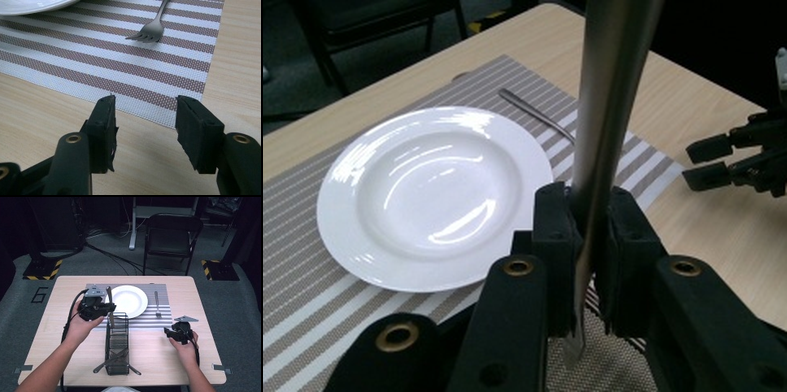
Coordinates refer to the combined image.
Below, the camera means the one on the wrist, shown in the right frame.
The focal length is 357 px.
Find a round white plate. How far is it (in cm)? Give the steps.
Pixel: (426, 191)
Endpoints: (359, 277), (498, 116)
Apparent span = sqrt((498 - 359)^2 + (277 - 116)^2) = 213 px
Real span ≈ 20.6 cm
Depth = focal length * real span / apparent span = 357 * 20.6 / 213 = 34.5 cm
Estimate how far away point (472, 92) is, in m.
0.460
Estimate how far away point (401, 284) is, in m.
0.271
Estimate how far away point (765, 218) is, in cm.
37.2
